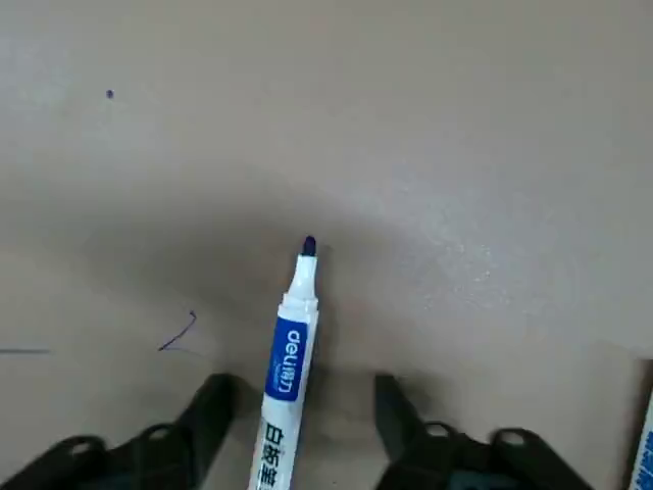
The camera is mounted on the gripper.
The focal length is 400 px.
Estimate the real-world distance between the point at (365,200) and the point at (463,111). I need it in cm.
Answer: 5.0
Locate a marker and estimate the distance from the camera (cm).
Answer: (288,357), 13.9 centimeters
